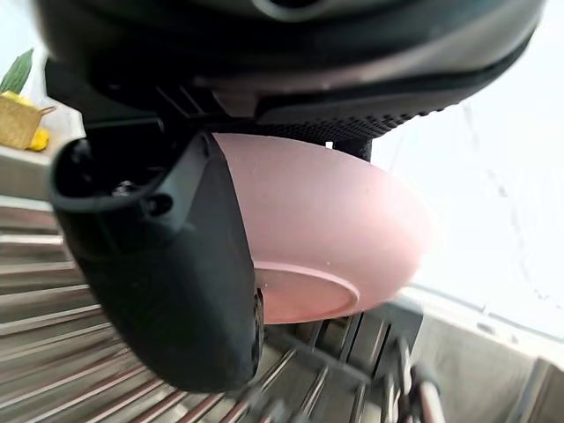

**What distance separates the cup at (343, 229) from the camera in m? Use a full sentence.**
Along the camera's viewing axis, the cup at (343, 229) is 0.085 m out.

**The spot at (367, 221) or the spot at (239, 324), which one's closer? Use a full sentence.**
Out of the spot at (239, 324) and the spot at (367, 221), closest to the camera is the spot at (239, 324).

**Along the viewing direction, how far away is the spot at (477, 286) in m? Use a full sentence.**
Looking through the camera, the spot at (477, 286) is about 0.321 m away.

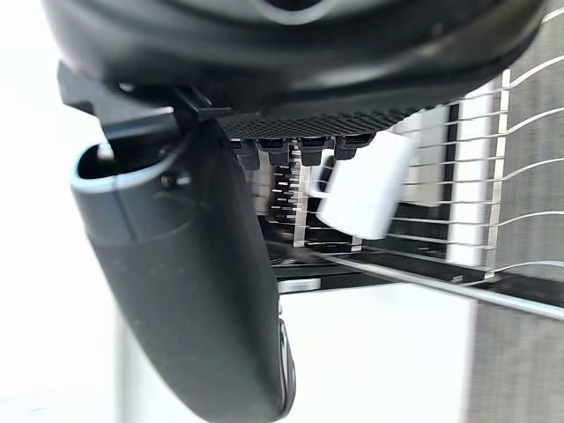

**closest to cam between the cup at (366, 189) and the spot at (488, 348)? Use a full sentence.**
For the cup at (366, 189) versus the spot at (488, 348), closer to the camera is the cup at (366, 189).

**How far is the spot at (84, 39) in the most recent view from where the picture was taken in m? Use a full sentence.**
The spot at (84, 39) in the most recent view has a depth from the camera of 0.042 m.

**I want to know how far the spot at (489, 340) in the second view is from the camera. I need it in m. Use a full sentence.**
The camera's distance to the spot at (489, 340) in the second view comes out to 0.630 m.

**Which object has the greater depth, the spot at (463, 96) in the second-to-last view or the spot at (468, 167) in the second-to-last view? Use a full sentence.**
Between the spot at (468, 167) in the second-to-last view and the spot at (463, 96) in the second-to-last view, the one that lies farther from the camera is the spot at (468, 167) in the second-to-last view.

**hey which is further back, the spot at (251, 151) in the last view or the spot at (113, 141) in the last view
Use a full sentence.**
Between the spot at (251, 151) in the last view and the spot at (113, 141) in the last view, the greater distance from the camera belongs to the spot at (251, 151) in the last view.

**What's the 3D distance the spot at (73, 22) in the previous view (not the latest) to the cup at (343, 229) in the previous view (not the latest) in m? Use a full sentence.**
The segment joining the spot at (73, 22) in the previous view (not the latest) and the cup at (343, 229) in the previous view (not the latest) has a length of 0.076 m.

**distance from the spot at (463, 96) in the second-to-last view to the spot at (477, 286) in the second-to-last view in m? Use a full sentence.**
Measured in 3D, the distance from the spot at (463, 96) in the second-to-last view to the spot at (477, 286) in the second-to-last view is 0.344 m.

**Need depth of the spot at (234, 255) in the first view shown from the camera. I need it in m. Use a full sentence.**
The spot at (234, 255) in the first view shown has a depth from the camera of 0.063 m.

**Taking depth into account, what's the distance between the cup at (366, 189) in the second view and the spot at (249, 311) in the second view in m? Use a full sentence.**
Going straight from the cup at (366, 189) in the second view to the spot at (249, 311) in the second view covers 0.252 m.

